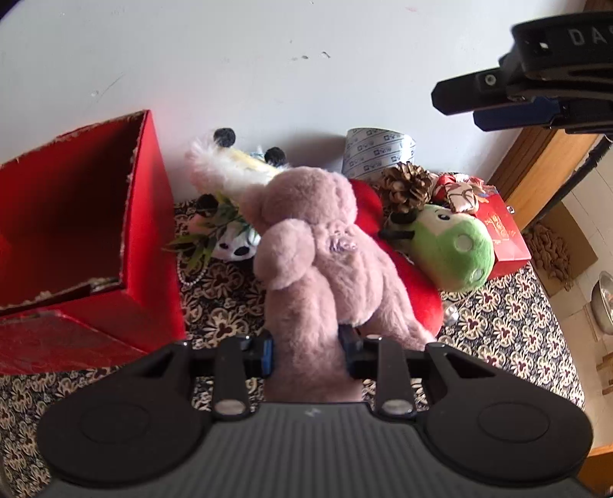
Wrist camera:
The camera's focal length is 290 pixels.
Operator: Estimate how far the floral-patterned table cover at [499, 326] lies from the open red cardboard box at [76, 230] in the physical scene.
Robot: 0.565 m
Operator: whats closer to the camera the floral-patterned table cover at [499, 326] or the red cushion at [418, 292]
Robot: The red cushion
Operator: Depth reading at the brown pine cone at [408, 185]?
Robot: 0.251 m
Operator: Work out how far point [101, 83] is from the red cushion at [418, 292].
Robot: 0.360 m
Operator: Give the depth of the green plush toy at [456, 246] relative to the camera.
Robot: 0.221 m
Operator: Depth-wise, which is further back, the open red cardboard box at [76, 230] or point [101, 83]?
Robot: The open red cardboard box at [76, 230]
Operator: I want to know how far point [121, 122] is from the camera.
Robot: 0.206 m
